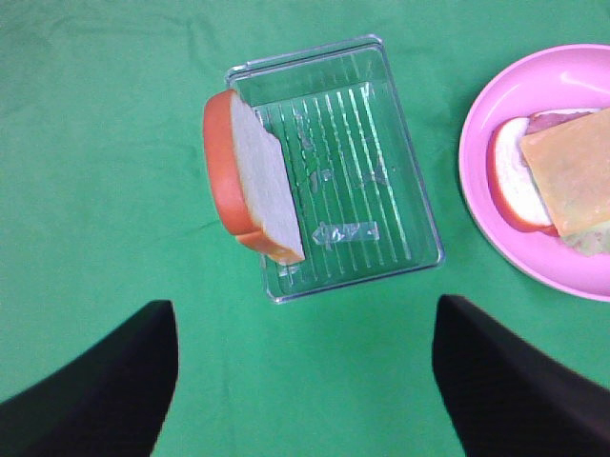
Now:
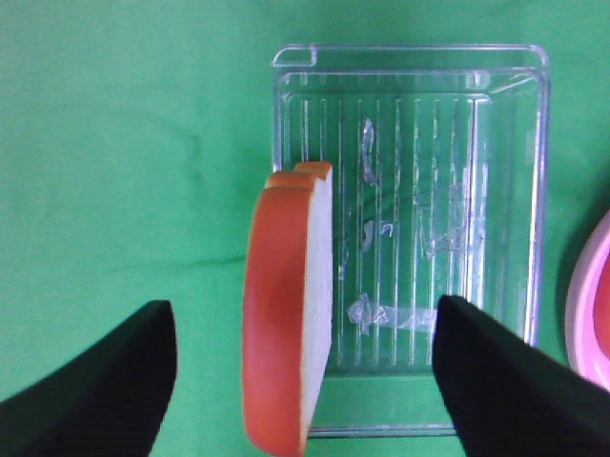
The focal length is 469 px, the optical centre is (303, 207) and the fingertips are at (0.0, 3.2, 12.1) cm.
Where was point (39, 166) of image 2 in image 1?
[95, 188]
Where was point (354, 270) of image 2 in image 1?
[311, 208]
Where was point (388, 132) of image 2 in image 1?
[313, 116]
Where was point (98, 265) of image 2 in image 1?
[139, 242]
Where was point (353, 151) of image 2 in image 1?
[292, 131]
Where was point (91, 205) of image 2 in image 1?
[132, 205]
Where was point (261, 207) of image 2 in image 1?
[205, 110]
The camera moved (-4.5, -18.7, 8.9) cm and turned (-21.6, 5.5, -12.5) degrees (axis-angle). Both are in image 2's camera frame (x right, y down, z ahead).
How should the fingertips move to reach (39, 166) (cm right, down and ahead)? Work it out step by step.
In image 1: (95, 188)
Lens distortion: small
Corrected for the turn = (95, 188) rotated by (21.6, -5.5, 12.5) degrees = (42, -67)
Parallax in y = -67 - 166 = -233 px
Pixels from centre = -67 - 207 = -274 px
Depth = (focal length * move down - pixels from centre * move ahead) / parallax = (469 * (-18.7) - (-274) * 8.9) / (-233) = (-8770.3 - (-2438.6)) / (-233) = -6331.7 / (-233) = 27.2 cm
Right of the camera ≈ -15.1 cm
Down from the camera ≈ -2.4 cm
From the fingertips = (right, down, depth) - fingertips = (-15.1, -2.4, 27.2) - (0.0, 3.2, 12.1) = (-15.1, -5.6, 15.1) cm
Would the fingertips close on that exact spot? no
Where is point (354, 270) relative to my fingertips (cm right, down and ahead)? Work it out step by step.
In image 1: (311, 208)
Lens distortion: small
Corrected for the turn = (311, 208) rotated by (21.6, -5.5, 12.5) degrees = (285, 20)
Parallax in y = 20 - 270 = -250 px
Pixels from centre = 20 - 207 = -187 px
Depth = (focal length * move down - pixels from centre * move ahead) / parallax = (469 * (-18.7) - (-187) * 8.9) / (-250) = (-8770.3 - (-1664.3)) / (-250) = -7106 / (-250) = 28.4 cm
Right of the camera = (x - centre x) * depth / focal length = (354 - 303) * 28.4 / 469 = 3.1 cm
Down from the camera = (y - centre y) * depth / focal length = (270 - 207) * 28.4 / 469 = 3.8 cm
From the fingertips = (right, down, depth) - fingertips = (3.1, 3.8, 28.4) - (0.0, 3.2, 12.1) = (3.1, 0.6, 16.3) cm
Would the fingertips close on that exact spot? no
